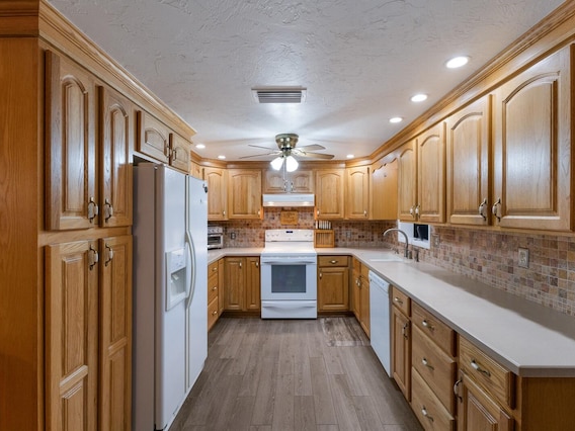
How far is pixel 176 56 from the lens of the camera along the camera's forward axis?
4.74 ft

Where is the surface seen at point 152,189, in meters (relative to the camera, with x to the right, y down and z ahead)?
(-0.83, -0.16, 1.76)

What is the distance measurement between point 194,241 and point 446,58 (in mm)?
1977

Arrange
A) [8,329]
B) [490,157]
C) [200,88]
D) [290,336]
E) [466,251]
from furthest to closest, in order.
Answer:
1. [290,336]
2. [466,251]
3. [200,88]
4. [490,157]
5. [8,329]

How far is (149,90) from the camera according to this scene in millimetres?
1841

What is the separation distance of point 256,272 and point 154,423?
85.0 inches

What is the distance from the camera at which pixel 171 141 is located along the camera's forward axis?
7.56ft

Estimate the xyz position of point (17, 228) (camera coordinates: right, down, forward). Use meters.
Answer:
(-1.05, 0.05, 1.12)

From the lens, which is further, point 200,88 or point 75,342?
point 200,88

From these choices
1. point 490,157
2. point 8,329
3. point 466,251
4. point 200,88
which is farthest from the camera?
point 466,251

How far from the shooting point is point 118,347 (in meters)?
1.62

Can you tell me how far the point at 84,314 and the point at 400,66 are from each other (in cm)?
203

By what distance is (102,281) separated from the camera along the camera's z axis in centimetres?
147

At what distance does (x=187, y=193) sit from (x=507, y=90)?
1989 millimetres

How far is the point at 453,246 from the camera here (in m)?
2.41

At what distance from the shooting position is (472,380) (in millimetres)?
1240

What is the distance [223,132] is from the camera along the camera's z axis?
2.71 m

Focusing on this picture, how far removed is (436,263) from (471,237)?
1.93ft

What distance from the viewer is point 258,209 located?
13.4 ft

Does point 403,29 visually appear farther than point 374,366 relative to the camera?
No

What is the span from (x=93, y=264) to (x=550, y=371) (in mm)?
1925

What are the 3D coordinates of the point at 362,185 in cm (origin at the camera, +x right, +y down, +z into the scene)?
(106, -42, 400)

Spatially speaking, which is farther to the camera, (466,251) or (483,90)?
(466,251)
